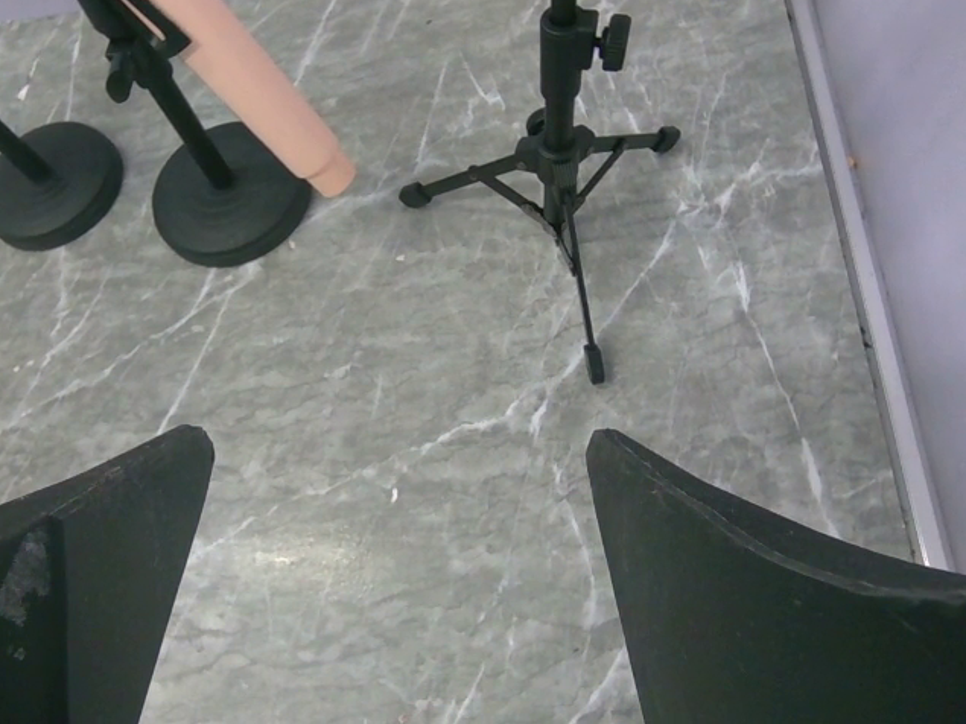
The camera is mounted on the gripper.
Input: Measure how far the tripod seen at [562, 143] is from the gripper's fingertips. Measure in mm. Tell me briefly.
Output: 235 mm.
